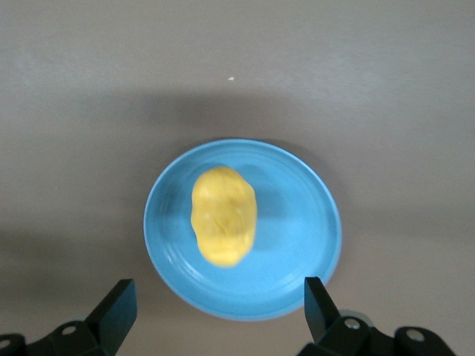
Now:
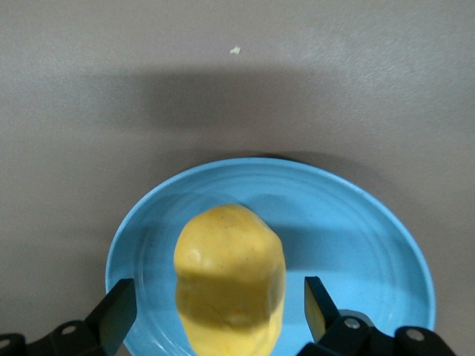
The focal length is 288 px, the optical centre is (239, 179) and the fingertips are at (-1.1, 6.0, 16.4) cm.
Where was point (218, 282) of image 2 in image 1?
[218, 206]
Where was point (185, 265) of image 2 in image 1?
[200, 197]
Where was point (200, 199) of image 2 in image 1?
[206, 166]
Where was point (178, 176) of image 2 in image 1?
[193, 150]
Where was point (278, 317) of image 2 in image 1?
[251, 233]
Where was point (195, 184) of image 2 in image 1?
[203, 156]
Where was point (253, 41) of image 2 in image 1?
[242, 74]
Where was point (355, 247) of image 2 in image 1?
[299, 199]
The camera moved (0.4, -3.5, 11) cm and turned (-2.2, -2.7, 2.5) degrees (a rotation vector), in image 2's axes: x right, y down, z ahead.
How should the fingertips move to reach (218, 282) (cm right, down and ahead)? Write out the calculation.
In image 1: (218, 206)
Lens distortion: small
With the camera's turn undone = (218, 206) rotated by (2.2, 2.7, -2.5) degrees = (233, 195)
Parallax in y = 195 - 282 = -87 px
Pixels from centre = 195 - 179 = 16 px
Depth = (focal length * move down - pixels from centre * move ahead) / parallax = (288 * (-3.5) - 16 * 11) / (-87) = (-1008 - 176) / (-87) = -1184 / (-87) = 13.6 cm
Right of the camera = (x - centre x) * depth / focal length = (218 - 239) * 13.6 / 288 = -1.0 cm
Down from the camera = (y - centre y) * depth / focal length = (282 - 179) * 13.6 / 288 = 4.9 cm
Offset = (right, down, depth) - fingertips = (-1.0, 4.9, 13.6) - (-1.1, 6.0, 16.4) = (0.1, -1.1, -2.8) cm
Between the fingers? maybe
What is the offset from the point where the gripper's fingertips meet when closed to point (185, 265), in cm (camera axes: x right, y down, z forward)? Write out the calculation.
In image 1: (200, 197)
Lens distortion: small
With the camera's turn undone = (200, 197) rotated by (2.2, 2.7, -2.5) degrees = (214, 187)
Parallax in y = 187 - 265 = -78 px
Pixels from centre = 187 - 179 = 8 px
Depth = (focal length * move down - pixels from centre * move ahead) / parallax = (288 * (-3.5) - 8 * 11) / (-78) = (-1008 - 88) / (-78) = -1096 / (-78) = 14.1 cm
Right of the camera = (x - centre x) * depth / focal length = (185 - 239) * 14.1 / 288 = -2.6 cm
Down from the camera = (y - centre y) * depth / focal length = (265 - 179) * 14.1 / 288 = 4.2 cm
Offset = (right, down, depth) - fingertips = (-2.6, 4.2, 14.1) - (-1.1, 6.0, 16.4) = (-1.5, -1.8, -2.3) cm
Between the fingers? no
